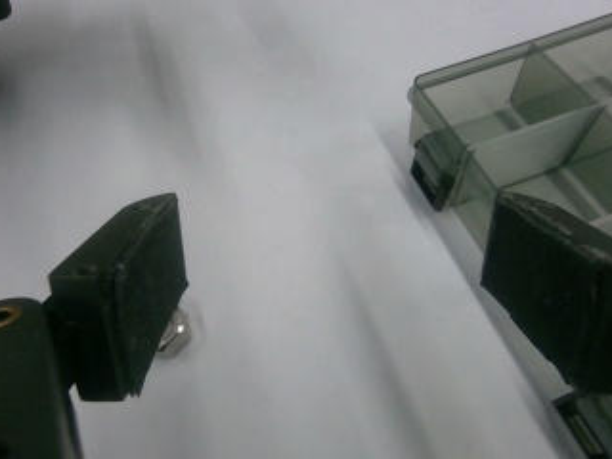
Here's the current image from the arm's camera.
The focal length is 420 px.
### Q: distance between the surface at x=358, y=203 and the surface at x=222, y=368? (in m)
Approximately 0.102 m

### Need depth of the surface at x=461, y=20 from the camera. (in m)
Approximately 0.285 m

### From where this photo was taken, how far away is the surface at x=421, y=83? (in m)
Approximately 0.197 m

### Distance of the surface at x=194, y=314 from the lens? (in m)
Approximately 0.189 m

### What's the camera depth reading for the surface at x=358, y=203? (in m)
Approximately 0.212 m

